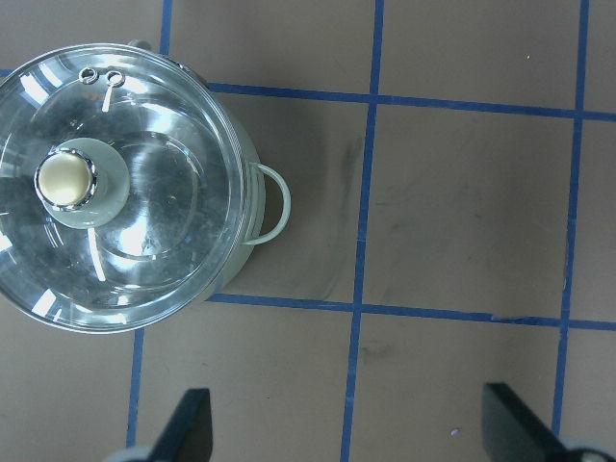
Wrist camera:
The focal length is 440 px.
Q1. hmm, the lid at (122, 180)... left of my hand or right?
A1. left

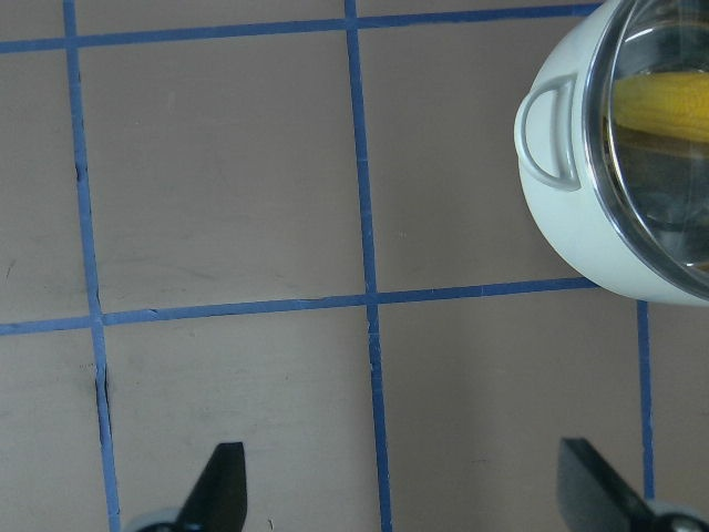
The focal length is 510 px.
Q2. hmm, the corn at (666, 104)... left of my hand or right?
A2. right

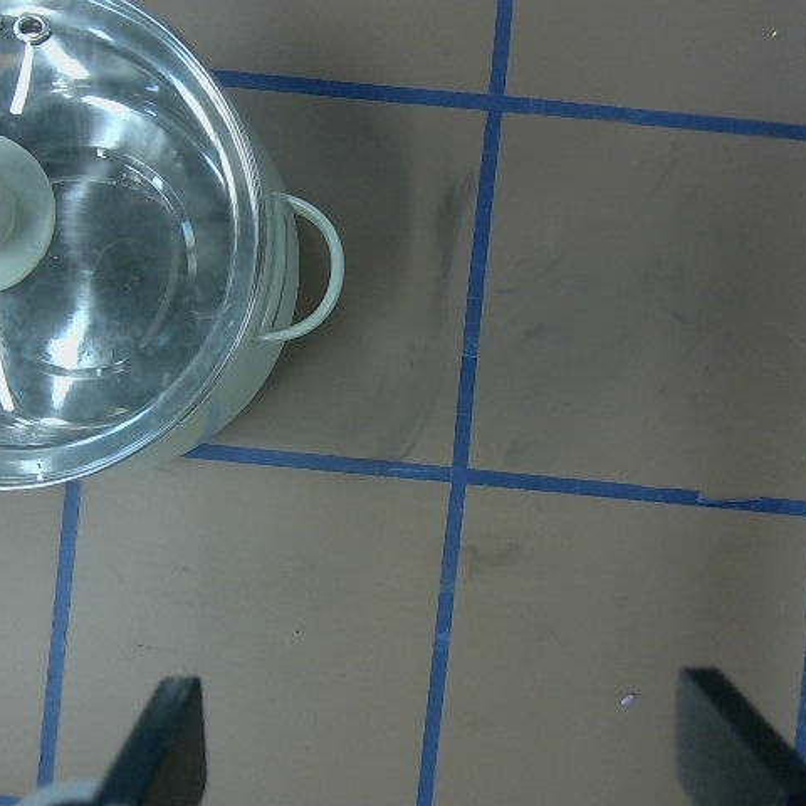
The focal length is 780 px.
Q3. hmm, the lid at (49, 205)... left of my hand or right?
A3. left

